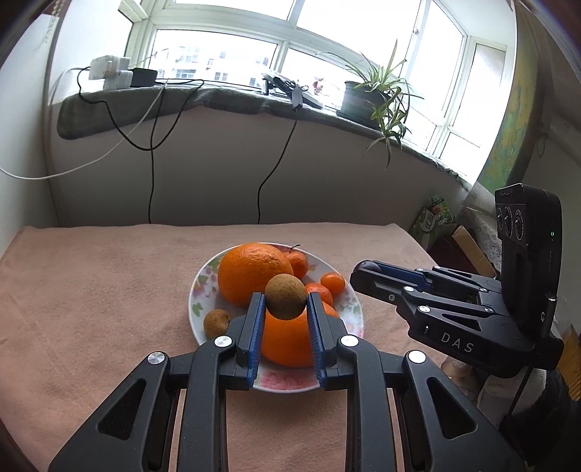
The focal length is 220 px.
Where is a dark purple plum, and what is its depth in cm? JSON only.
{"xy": [370, 267], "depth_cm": 17.1}
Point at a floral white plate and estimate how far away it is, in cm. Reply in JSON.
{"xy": [204, 287], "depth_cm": 20.8}
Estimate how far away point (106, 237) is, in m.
0.24
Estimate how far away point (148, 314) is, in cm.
18.7
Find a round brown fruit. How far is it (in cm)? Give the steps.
Location: (286, 295)
Edge pixels: (279, 319), (290, 274)
Apparent size = √((290 − 279)² + (319 − 274)²) = 46 px
Actual size ≈ 2.6 cm
Distance = focal length × actual size / apparent size = 220 × 2.6 / 46 = 12.4 cm
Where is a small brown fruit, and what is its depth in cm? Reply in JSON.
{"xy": [215, 323], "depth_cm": 16.1}
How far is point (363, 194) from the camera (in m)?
0.60
